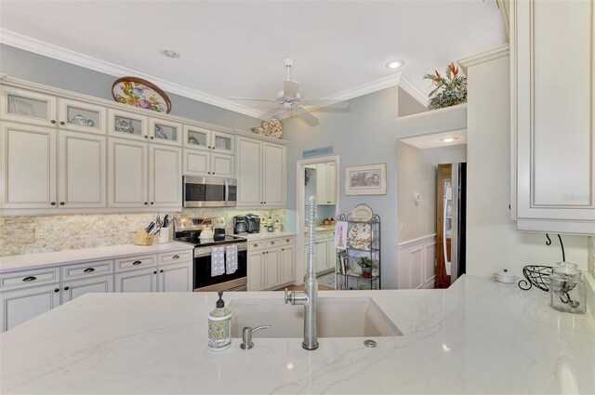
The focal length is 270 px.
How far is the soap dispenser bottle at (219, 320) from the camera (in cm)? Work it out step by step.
Endpoints: (219, 291), (219, 350)
True size ≈ 19.6 cm
Apparent size = 350 − 291 = 59 px
Depth = focal length × true size / apparent size = 270 × 19.6 / 59 = 89.7 cm
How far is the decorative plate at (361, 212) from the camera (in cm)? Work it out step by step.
Endpoints: (350, 214), (373, 214)
True size ≈ 30.6 cm
Apparent size = 373 − 350 = 23 px
Depth = focal length × true size / apparent size = 270 × 30.6 / 23 = 359.2 cm
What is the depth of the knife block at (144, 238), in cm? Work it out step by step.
Endpoints: (133, 238), (153, 238)
True size ≈ 23.4 cm
Apparent size = 153 − 133 = 20 px
Depth = focal length × true size / apparent size = 270 × 23.4 / 20 = 315.9 cm
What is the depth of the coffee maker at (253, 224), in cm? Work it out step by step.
Endpoints: (253, 213), (253, 233)
True size ≈ 32.5 cm
Apparent size = 233 − 213 = 20 px
Depth = focal length × true size / apparent size = 270 × 32.5 / 20 = 438.8 cm
